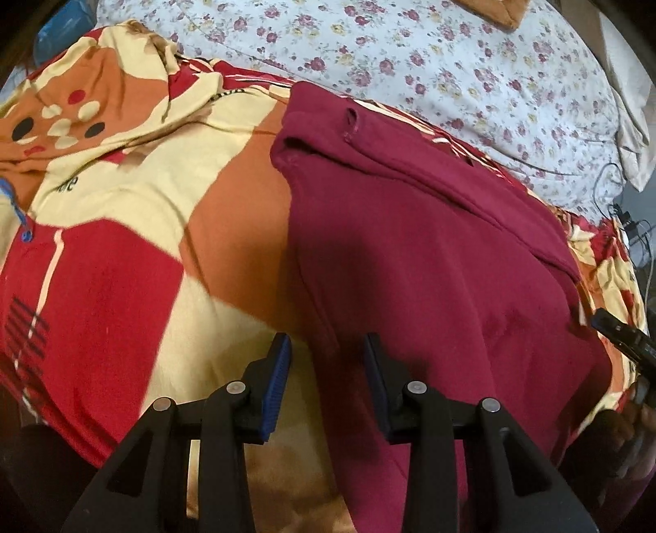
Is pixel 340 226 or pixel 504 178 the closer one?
pixel 340 226

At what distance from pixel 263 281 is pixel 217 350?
4.5 centimetres

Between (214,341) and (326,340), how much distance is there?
57 mm

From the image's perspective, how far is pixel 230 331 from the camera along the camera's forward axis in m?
0.121

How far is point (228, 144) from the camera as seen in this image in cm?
18.5

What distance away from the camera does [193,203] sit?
0.474 ft

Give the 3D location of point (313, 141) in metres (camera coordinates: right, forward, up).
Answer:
(-0.011, 0.169, 0.100)

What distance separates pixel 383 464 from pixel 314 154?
205 mm

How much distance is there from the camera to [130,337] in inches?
3.94

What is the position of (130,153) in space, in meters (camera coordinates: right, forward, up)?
(-0.193, 0.168, 0.119)

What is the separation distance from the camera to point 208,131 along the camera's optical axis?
183mm

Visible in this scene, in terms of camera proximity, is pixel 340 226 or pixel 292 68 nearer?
pixel 340 226

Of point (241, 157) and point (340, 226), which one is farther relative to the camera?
point (241, 157)

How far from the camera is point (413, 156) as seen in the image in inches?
7.59

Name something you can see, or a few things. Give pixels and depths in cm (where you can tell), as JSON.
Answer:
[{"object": "white floral sheet", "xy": [431, 61]}, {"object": "patterned blanket", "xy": [122, 254], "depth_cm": 11.2}, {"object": "maroon garment", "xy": [431, 245], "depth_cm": 15.5}]

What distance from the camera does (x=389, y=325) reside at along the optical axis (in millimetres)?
125

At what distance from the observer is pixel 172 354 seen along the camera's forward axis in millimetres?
109

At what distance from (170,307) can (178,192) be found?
0.079 m
